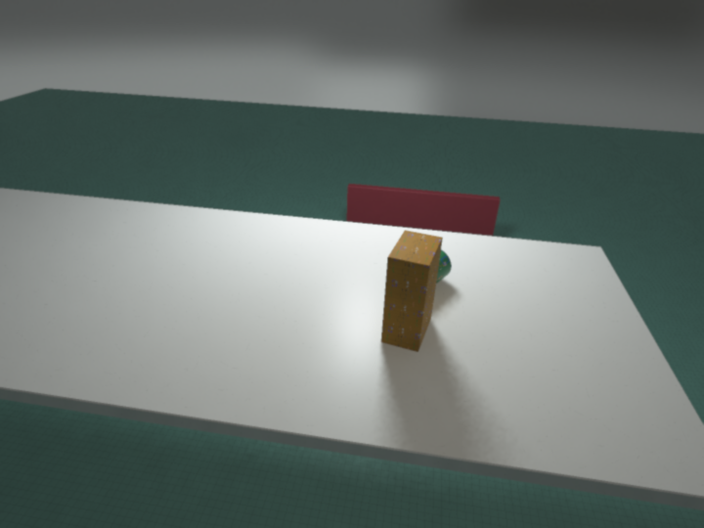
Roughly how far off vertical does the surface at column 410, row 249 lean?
90°

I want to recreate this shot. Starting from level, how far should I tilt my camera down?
31°

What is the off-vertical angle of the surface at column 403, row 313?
0°

